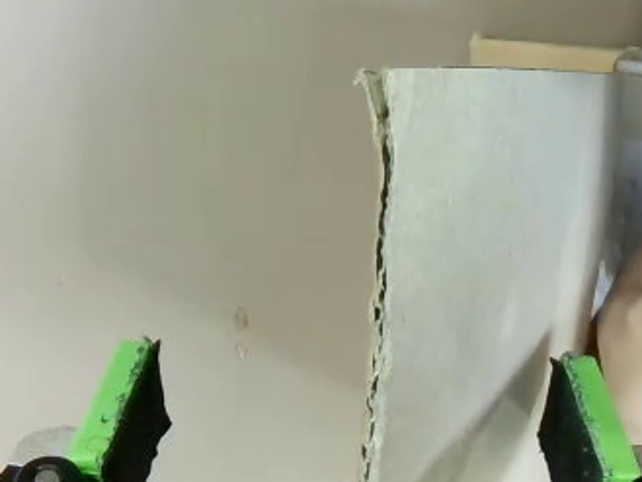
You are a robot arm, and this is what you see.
[INFO] distance from camera to the spot at pixel (365, 285) (inches): 11
[INFO] distance from camera to the spot at pixel (475, 404) (inches): 6
[INFO] distance from camera to the spot at pixel (529, 38) (inches): 11
[INFO] distance from camera to the spot at pixel (244, 252) (inches): 11
[INFO] distance from camera to the spot at pixel (217, 38) (inches): 10
[INFO] distance from camera to the spot at pixel (309, 18) (inches): 10
[INFO] range to the spot at pixel (121, 248) (inches): 10
